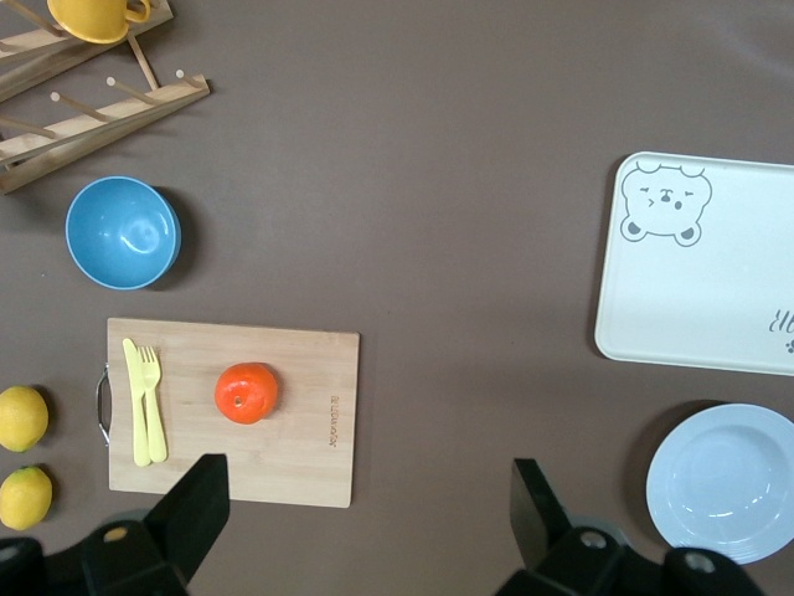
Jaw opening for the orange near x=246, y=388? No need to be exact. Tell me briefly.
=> It measures about 73 millimeters.
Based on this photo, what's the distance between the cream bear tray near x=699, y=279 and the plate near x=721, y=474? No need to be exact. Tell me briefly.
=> Roughly 266 millimeters in a straight line.
